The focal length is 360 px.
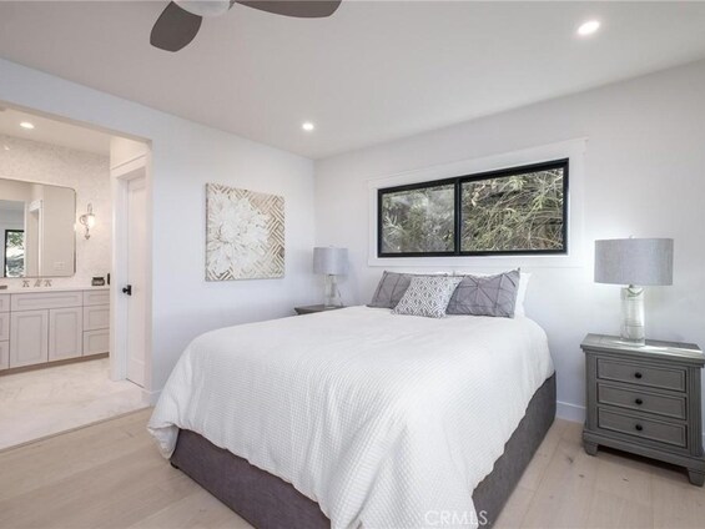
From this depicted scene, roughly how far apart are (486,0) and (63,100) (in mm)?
2845

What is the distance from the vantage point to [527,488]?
75.0 inches

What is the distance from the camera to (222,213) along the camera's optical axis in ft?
11.6

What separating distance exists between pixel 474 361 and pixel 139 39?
2572 mm

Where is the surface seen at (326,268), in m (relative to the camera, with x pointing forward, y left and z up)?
(3.94, 0.29, -0.05)

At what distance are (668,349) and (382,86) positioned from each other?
2505mm

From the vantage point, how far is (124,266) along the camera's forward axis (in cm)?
365

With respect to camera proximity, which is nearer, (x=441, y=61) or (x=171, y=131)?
(x=441, y=61)

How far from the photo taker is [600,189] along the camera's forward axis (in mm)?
2676

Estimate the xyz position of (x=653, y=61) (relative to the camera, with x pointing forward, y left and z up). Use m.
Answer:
(2.34, -1.94, 1.31)

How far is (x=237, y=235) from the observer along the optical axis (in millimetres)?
3655

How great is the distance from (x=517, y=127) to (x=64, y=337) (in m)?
5.30

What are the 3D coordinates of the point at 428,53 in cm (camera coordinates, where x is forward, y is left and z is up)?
(223, -47, 131)

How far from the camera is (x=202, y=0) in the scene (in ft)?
4.88

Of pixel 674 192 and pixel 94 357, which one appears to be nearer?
pixel 674 192

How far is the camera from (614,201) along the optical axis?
8.58ft

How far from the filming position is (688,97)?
7.79 feet

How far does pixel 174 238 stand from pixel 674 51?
12.6ft

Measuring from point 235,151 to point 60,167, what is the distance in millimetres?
2471

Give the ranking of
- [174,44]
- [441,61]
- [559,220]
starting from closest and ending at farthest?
[174,44], [441,61], [559,220]

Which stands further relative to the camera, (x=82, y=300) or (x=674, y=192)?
(x=82, y=300)

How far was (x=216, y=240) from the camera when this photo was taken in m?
3.46

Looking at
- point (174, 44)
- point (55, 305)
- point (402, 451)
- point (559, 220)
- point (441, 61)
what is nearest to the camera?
point (402, 451)
